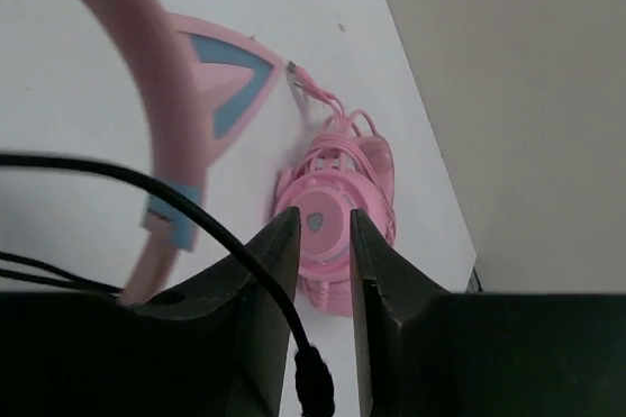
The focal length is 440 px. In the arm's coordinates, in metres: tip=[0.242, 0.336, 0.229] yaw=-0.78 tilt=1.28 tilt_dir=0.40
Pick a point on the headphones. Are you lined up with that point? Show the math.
Headphones: at (345, 172)
Going straight down, the gripper lands at: (68, 229)
Offset right in the image: about 0.199 m
Offset up in the image: about 0.059 m
Image right, in the arm's axes = (cos(yaw), sin(yaw)) = (cos(-0.78), sin(-0.78)) = (0.711, -0.703)
Image up, in the arm's axes = (-sin(yaw), cos(yaw)) = (0.703, 0.711)
Move = offset right * image right + offset up * image up = 0.199 * (0.711, -0.703) + 0.059 * (0.703, 0.711) = (0.183, -0.098) m
New position = tip + move = (0.242, 0.336) + (0.183, -0.098) = (0.425, 0.238) m
Length of the move = sqrt(0.183^2 + (-0.098)^2) = 0.208 m
Lined up (within 0.02 m)? 0.208 >= 0.02, so no
